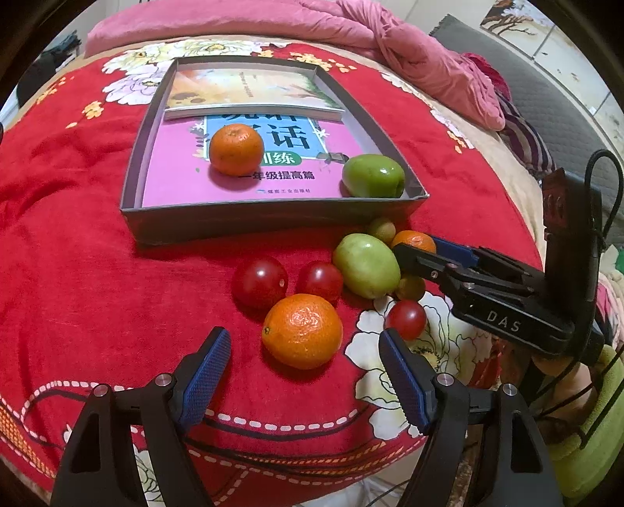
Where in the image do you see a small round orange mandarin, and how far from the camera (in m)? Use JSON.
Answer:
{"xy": [236, 148], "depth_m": 0.142}

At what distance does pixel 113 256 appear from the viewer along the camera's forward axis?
114mm

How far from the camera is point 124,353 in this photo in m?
0.098

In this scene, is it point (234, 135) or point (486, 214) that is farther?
point (486, 214)

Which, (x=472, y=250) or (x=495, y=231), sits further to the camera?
(x=495, y=231)

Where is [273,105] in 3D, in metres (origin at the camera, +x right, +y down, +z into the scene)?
(-0.035, -0.168, 0.209)

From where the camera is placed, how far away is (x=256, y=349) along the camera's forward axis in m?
0.128

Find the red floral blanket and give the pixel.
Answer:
[97, 273]

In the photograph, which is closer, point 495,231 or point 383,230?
point 383,230

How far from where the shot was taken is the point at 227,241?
14.7 centimetres

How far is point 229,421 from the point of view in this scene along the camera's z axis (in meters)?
0.105

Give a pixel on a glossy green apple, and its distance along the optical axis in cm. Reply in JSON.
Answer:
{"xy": [373, 176], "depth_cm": 16.2}

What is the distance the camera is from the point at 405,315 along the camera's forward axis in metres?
0.152

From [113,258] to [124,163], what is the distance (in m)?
0.095

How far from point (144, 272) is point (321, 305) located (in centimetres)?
10.5

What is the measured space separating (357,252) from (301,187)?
2.78 inches

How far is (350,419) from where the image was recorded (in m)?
0.127

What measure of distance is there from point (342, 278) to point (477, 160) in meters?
0.409

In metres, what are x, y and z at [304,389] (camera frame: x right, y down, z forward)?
(-0.002, 0.071, 0.126)

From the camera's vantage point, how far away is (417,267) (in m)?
0.155
